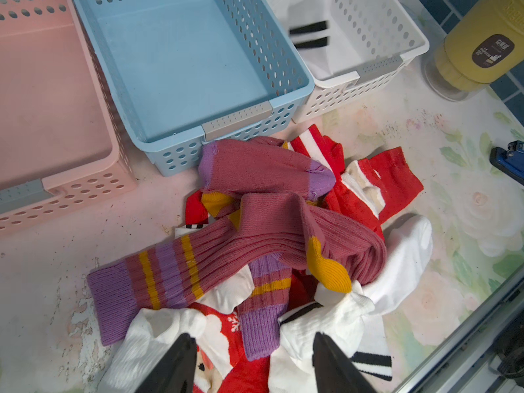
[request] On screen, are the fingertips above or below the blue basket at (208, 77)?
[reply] In the image, the fingertips are below the blue basket at (208, 77).
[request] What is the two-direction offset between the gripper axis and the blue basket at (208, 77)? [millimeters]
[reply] Go 71mm left and 105mm up.
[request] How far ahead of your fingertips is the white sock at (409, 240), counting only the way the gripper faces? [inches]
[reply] The white sock at (409, 240) is 6.9in ahead.
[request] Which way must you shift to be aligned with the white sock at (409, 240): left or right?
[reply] For the white sock at (409, 240), it's right.
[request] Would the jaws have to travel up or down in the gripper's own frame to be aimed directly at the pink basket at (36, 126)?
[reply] Shift up.
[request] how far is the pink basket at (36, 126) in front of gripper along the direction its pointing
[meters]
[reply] I'd say 0.231m.
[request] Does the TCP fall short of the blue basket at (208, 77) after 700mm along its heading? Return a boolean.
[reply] False
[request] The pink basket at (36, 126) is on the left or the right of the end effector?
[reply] Going by the photo, left.
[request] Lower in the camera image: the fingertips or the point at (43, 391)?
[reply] In the camera image, the point at (43, 391) appears lower than the fingertips.
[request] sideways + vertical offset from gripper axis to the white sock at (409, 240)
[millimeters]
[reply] You'd move 200mm right and 74mm down.
